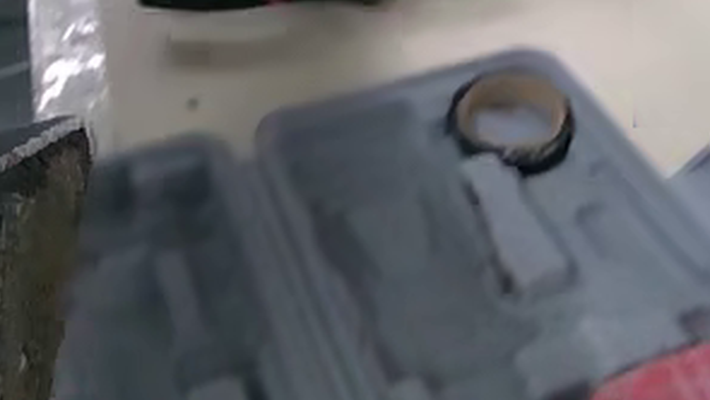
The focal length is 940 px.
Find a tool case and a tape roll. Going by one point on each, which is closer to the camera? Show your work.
Tool case: pixel (306, 316), depth ≈ 27.7 cm
Tape roll: pixel (525, 90), depth ≈ 34.7 cm
Compare the depths: 27.7 < 34.7
Closer to the camera: tool case
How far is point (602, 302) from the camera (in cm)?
27.9
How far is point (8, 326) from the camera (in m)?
0.076
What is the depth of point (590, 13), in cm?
40.3
